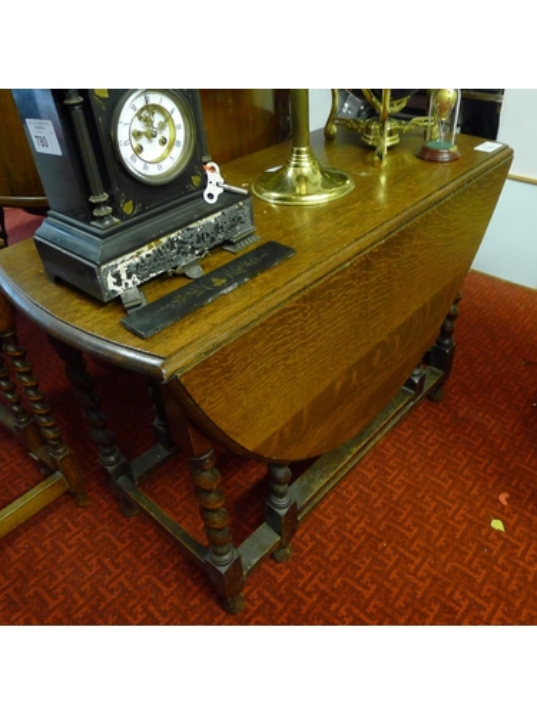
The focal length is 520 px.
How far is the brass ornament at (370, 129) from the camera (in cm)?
130.0
